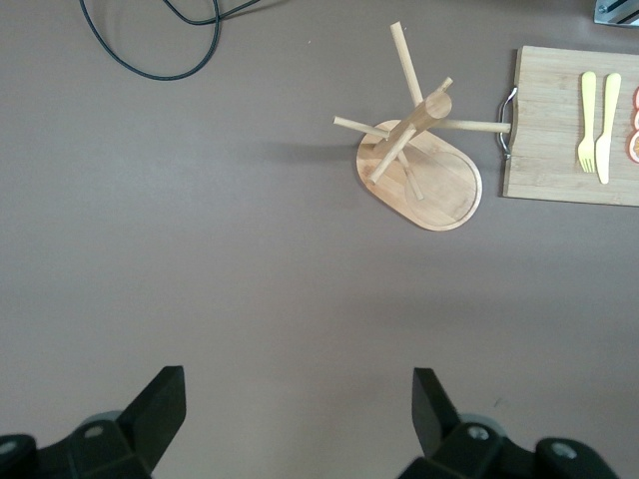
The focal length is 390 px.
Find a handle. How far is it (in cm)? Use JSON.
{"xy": [613, 82], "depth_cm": 61.3}
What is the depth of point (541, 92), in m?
0.618
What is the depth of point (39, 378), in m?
0.648
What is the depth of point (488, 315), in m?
0.664
